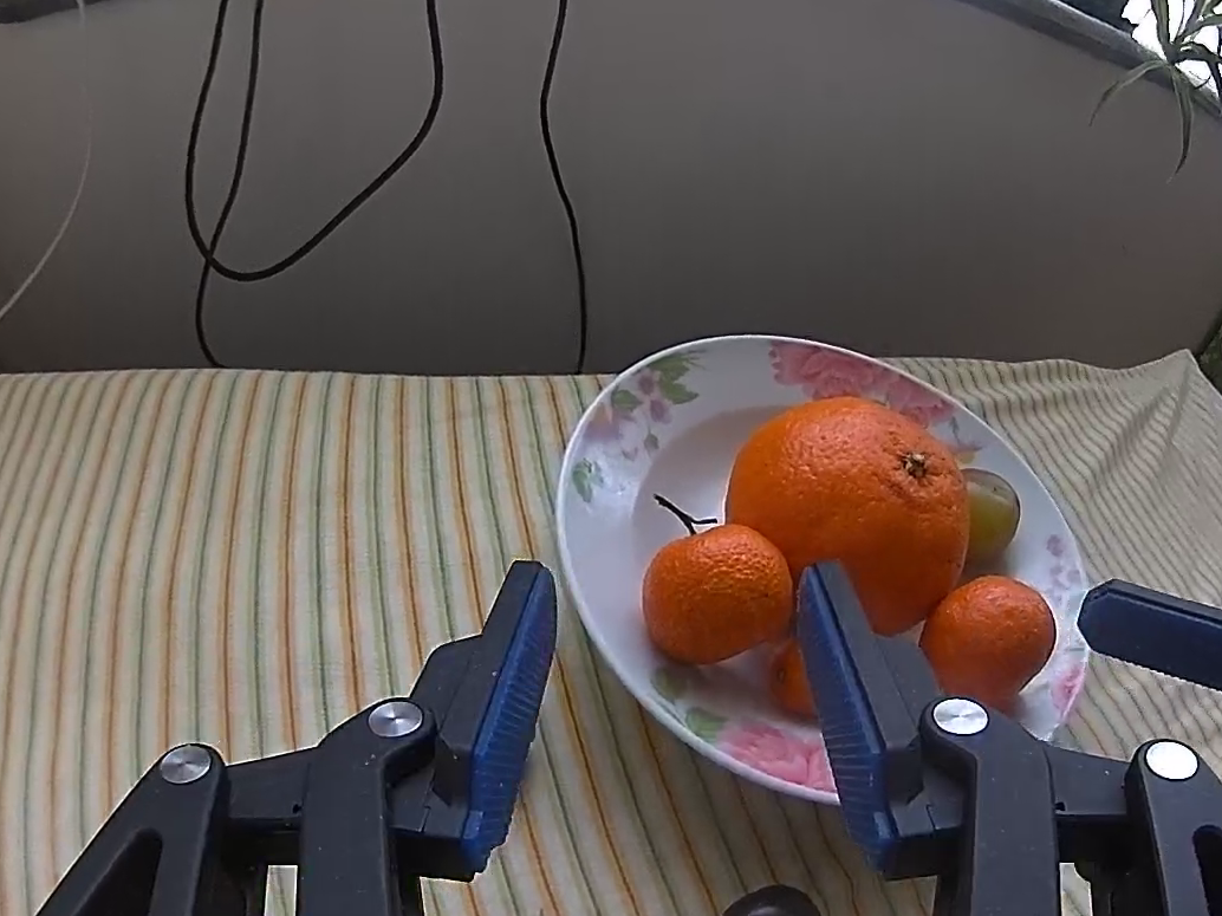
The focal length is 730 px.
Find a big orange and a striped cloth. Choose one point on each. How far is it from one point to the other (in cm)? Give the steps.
Big orange: pixel (845, 480), depth ≈ 18.6 cm
Striped cloth: pixel (241, 565), depth ≈ 18.3 cm
Gap across the image ≈ 17.5 cm
Depth gap = 18.6 − 18.3 = 0.3 cm
Total distance = √(gap across the image² + depth gap²) = √(17.5² + 0.3²) = 17.5 cm
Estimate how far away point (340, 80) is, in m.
0.299
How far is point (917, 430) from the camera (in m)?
0.207
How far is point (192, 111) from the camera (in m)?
0.278
